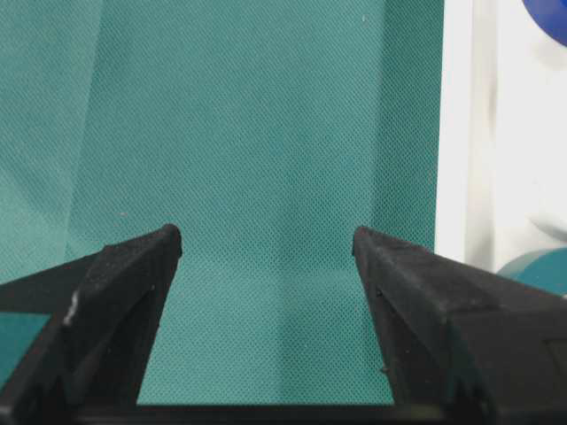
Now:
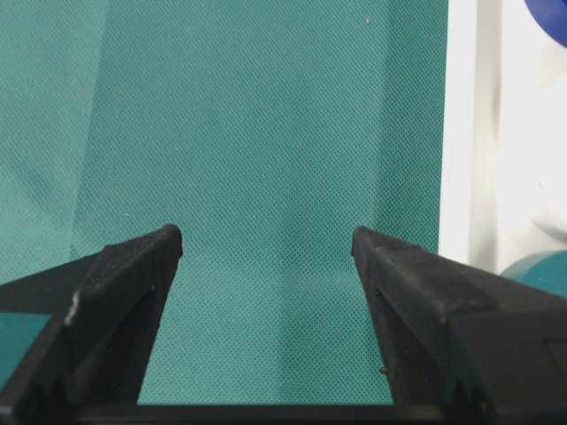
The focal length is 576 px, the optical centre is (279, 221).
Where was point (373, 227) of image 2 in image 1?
[371, 225]
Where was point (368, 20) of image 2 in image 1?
[363, 19]
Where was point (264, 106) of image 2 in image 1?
[260, 105]
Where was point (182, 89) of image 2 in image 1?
[178, 88]
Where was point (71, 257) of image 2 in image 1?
[67, 256]
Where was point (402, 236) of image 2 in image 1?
[399, 235]
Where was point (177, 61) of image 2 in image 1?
[173, 60]
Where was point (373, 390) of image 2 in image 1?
[374, 389]
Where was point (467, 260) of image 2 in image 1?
[464, 259]
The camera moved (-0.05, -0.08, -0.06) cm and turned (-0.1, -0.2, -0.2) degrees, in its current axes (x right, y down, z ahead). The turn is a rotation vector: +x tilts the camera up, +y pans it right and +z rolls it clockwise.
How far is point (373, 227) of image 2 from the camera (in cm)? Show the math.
In image 1: (371, 225)
Lens distortion: small
With the camera's turn undone = (371, 225) rotated by (0.1, 0.2, 0.2) degrees = (373, 224)
Disparity in y = 224 − 227 = -3 px, too small to triangulate
Depth ≈ 23.8 cm
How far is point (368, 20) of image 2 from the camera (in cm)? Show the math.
In image 1: (363, 19)
Lens distortion: small
With the camera's turn undone = (363, 19) rotated by (0.1, 0.2, 0.2) degrees = (366, 18)
Disparity in x = 366 − 368 = -2 px, too small to triangulate
Depth ≈ 24.9 cm
